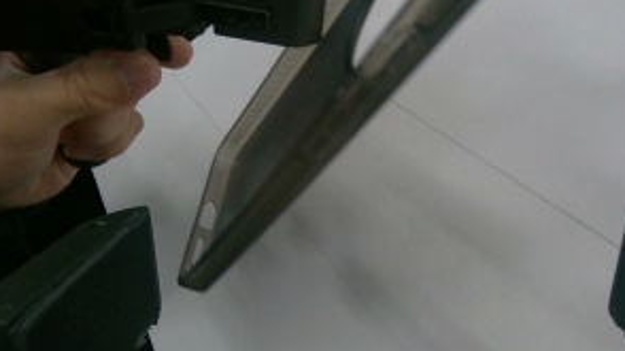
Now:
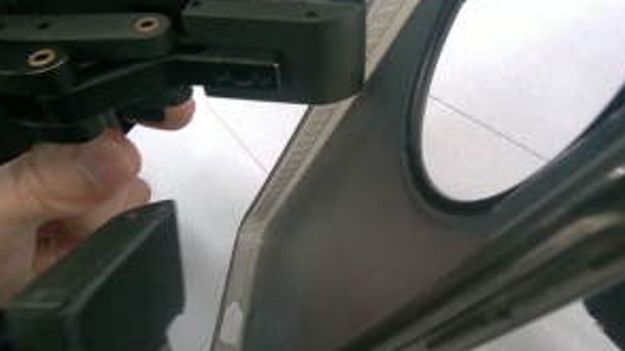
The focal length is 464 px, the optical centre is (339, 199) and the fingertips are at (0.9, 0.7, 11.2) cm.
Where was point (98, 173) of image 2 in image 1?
[131, 79]
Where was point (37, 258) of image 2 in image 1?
[52, 162]
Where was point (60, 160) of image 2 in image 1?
[102, 68]
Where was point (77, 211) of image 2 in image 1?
[107, 109]
